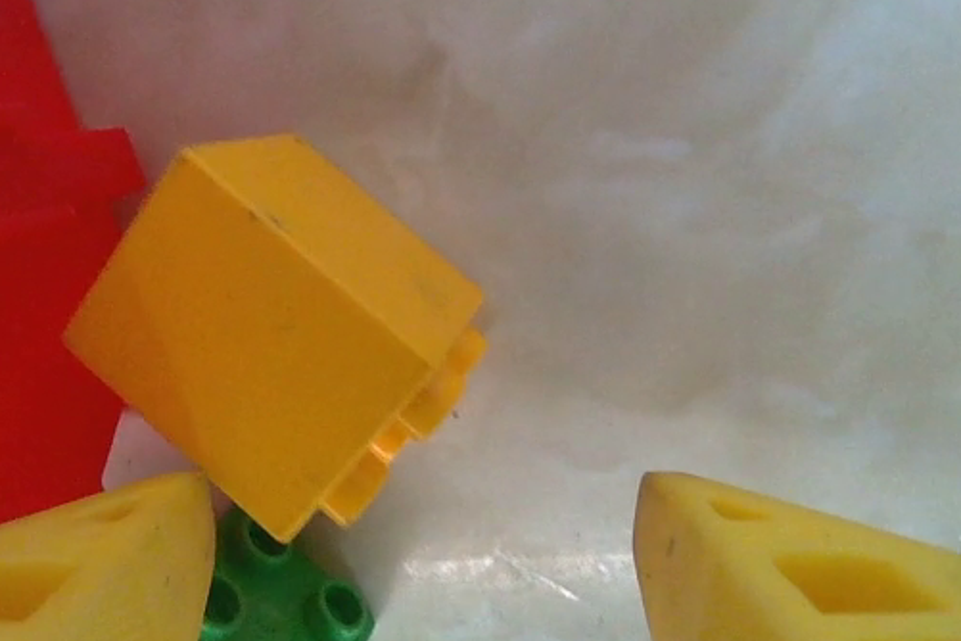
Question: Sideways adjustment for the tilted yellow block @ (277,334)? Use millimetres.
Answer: Around 17 millimetres left.

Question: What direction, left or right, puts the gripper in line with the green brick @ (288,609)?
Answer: Left, that's it.

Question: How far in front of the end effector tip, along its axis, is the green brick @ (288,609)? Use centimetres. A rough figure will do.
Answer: It's 1 centimetre.

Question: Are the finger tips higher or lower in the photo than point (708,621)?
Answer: The finger tips are higher in the photo.

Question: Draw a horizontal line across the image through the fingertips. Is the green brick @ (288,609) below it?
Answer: Yes.

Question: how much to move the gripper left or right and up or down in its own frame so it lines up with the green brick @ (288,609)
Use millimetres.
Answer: The gripper should go 21 millimetres left and 31 millimetres down.

